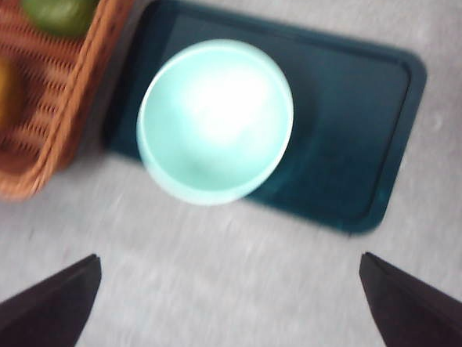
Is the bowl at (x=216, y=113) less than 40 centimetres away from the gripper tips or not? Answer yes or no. yes
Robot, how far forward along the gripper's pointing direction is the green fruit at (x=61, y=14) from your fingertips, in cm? About 23.6 centimetres, forward only.
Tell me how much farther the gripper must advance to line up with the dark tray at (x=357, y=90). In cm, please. About 20.9 centimetres along the axis.
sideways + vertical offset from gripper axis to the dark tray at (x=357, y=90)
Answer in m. The alignment correction needed for the dark tray at (x=357, y=90) in the end effector's frame is 0.109 metres to the right and 0.033 metres up.
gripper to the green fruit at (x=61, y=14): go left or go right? That's left.
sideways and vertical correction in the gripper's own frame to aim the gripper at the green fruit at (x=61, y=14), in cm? Move the gripper 14.7 centimetres to the left and 9.5 centimetres up.
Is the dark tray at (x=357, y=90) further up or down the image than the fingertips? The dark tray at (x=357, y=90) is further up in the image.
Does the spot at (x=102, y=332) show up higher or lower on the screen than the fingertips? The spot at (x=102, y=332) is lower in the image.
